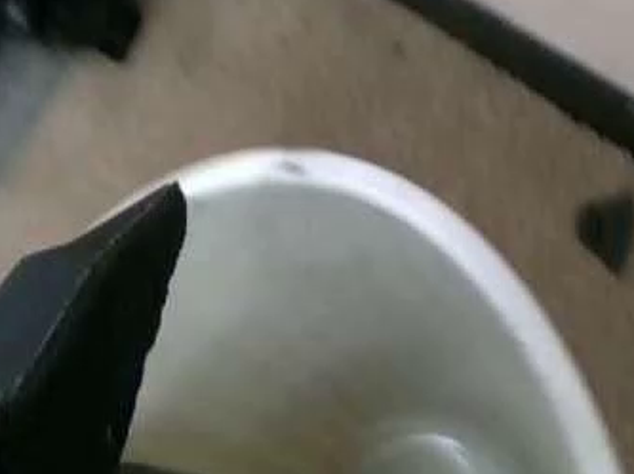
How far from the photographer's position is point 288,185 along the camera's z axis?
23.4 cm

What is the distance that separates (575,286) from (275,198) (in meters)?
0.287

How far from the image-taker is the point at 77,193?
664 millimetres

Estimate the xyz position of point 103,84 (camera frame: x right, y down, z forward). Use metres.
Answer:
(-0.231, -0.126, 0.699)

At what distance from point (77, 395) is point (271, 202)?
0.527 feet

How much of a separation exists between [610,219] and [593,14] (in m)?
0.124

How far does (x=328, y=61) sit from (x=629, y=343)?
326mm

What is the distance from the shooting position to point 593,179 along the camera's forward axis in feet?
1.480

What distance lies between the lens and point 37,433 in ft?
0.253

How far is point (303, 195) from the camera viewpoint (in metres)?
0.235

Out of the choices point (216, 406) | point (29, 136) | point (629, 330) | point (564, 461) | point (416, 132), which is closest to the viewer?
point (564, 461)

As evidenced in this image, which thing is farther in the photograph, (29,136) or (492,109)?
(29,136)

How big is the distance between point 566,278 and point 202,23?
430 mm

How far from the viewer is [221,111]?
24.54 inches

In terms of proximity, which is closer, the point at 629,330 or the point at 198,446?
the point at 198,446

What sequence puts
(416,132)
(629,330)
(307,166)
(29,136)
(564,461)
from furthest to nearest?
(29,136) > (416,132) > (629,330) > (307,166) > (564,461)

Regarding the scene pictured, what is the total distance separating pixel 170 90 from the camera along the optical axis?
0.658 metres

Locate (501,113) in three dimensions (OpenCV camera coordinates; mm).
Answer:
(154, -77, 497)

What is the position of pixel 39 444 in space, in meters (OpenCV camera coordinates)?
(-0.032, 0.018, 0.078)

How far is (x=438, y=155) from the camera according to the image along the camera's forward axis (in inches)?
20.16

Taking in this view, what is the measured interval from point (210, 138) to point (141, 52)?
0.139m

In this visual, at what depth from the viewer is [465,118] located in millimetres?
510

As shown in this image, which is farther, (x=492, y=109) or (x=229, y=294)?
(x=492, y=109)
